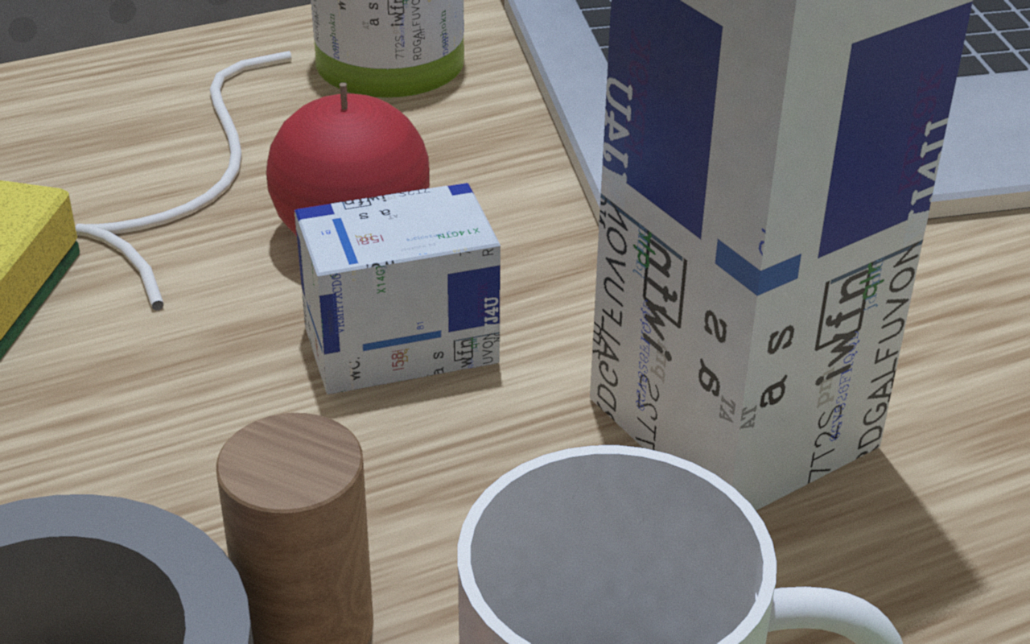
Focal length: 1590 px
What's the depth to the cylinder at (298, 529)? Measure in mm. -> 422 mm
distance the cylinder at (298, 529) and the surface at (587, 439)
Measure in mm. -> 146 mm
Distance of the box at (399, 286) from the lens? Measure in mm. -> 538 mm
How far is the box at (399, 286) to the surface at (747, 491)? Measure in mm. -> 135 mm
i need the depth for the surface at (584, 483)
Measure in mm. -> 411 mm
